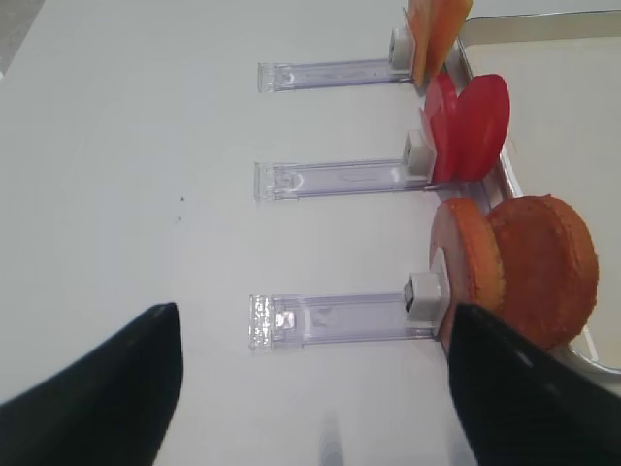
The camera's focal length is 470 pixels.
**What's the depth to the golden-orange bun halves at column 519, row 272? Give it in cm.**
28.3 centimetres.

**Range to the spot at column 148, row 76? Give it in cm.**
50.2 centimetres.

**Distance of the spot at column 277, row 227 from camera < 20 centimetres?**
No.

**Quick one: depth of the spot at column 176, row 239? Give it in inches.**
14.9 inches.

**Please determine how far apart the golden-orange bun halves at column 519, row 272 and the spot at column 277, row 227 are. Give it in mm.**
181 millimetres.

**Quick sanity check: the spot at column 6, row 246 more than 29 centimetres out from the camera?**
Yes.

